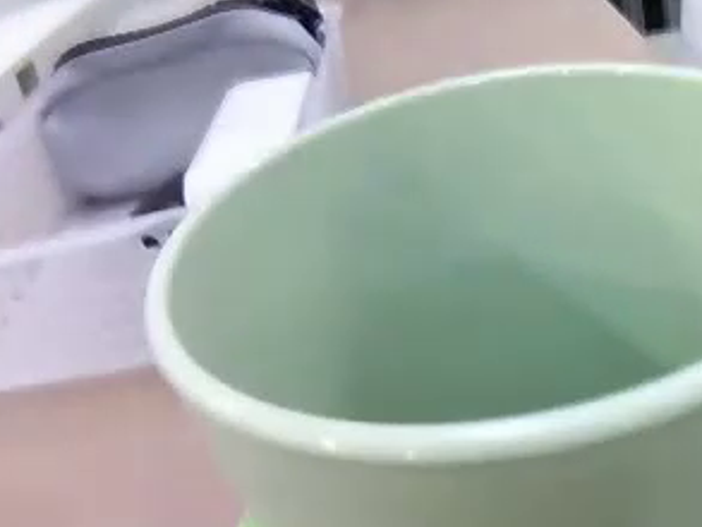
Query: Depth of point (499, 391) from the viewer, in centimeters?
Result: Roughly 15.8 centimeters from the viewpoint.
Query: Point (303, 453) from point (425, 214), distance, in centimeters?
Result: Around 7.2 centimeters, point to point.
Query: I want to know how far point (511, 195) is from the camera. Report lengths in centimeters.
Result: Around 14.1 centimeters.
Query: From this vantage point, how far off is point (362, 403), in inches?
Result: Around 5.7 inches.
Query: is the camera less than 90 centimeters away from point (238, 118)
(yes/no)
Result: yes
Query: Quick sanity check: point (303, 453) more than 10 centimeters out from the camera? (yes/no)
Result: no
